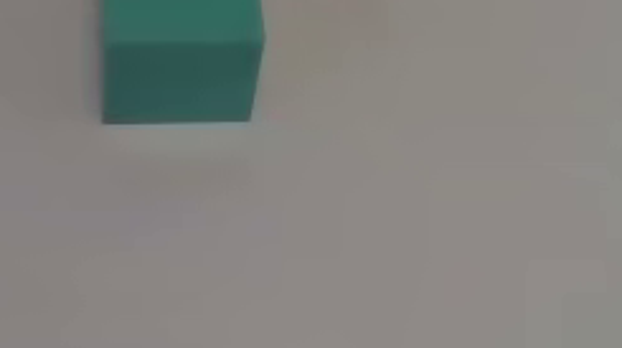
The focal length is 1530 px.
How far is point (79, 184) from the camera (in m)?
0.379
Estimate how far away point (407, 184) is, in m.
0.381
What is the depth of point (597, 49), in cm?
40.6
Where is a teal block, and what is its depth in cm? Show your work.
Position in the image: (178, 13)
Edges: (100, 20), (262, 20)
Size in pixels = 262 - 100 = 162 px
Real size ≈ 3.8 cm
Distance = focal length × real size / size in pixels = 1530 × 3.8 / 162 = 35.9 cm
